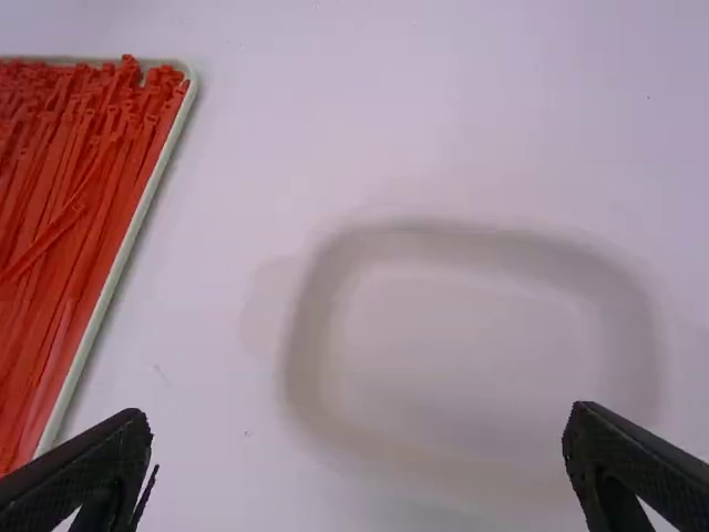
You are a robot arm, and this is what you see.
Operator: How far must you still advance to be level with the white rectangular plastic dish at <55, 420>?
Robot: roughly 13.2 cm
Operator: Determine the left-right offset of the white rectangular plastic dish at <55, 420> from the fingertips.
Robot: left: 19.1 cm
